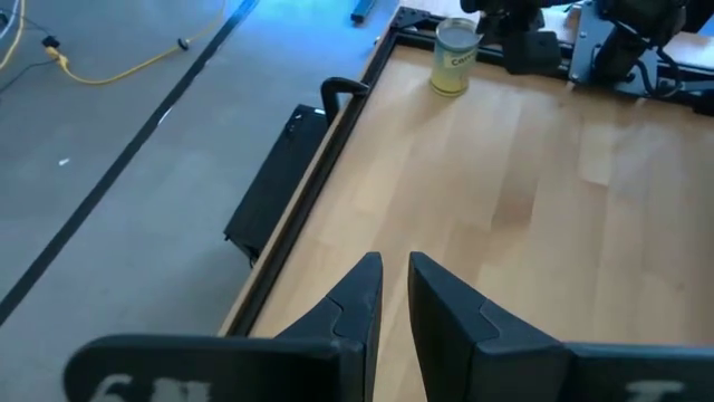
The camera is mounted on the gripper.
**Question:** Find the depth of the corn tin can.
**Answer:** 0.529m

